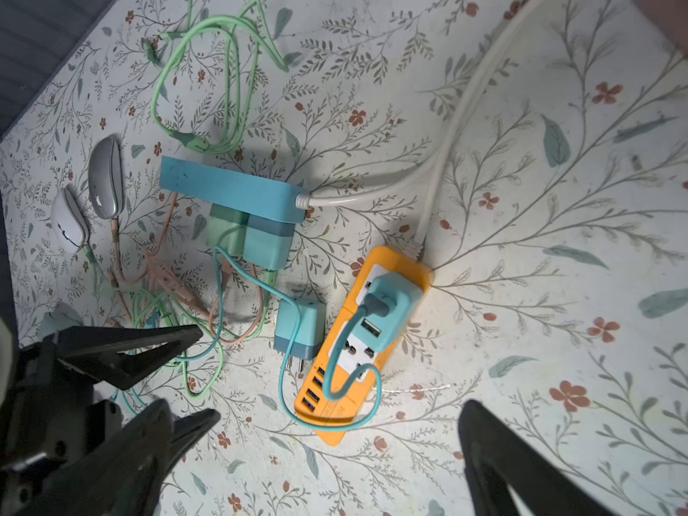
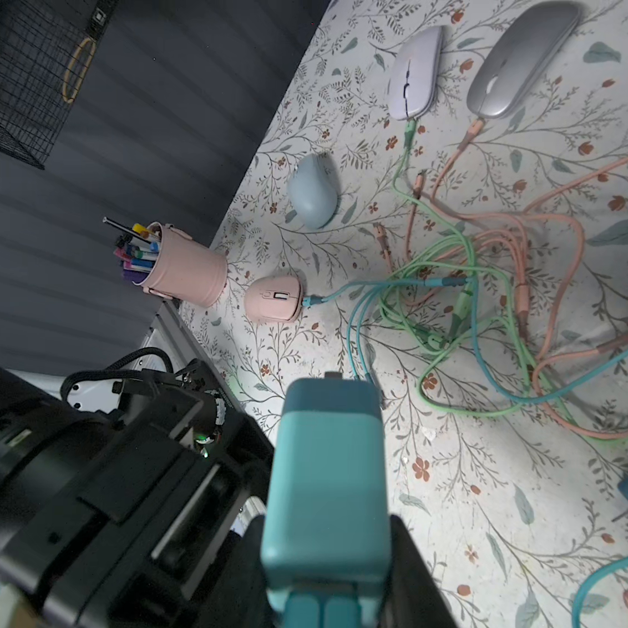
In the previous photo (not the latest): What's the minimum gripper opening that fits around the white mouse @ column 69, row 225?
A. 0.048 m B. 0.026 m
A
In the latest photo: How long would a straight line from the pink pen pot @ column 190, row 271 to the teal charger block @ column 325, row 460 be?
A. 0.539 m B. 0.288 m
A
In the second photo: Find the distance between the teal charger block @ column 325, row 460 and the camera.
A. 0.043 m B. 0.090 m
B
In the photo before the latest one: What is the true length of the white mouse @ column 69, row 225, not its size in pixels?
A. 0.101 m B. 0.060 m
A
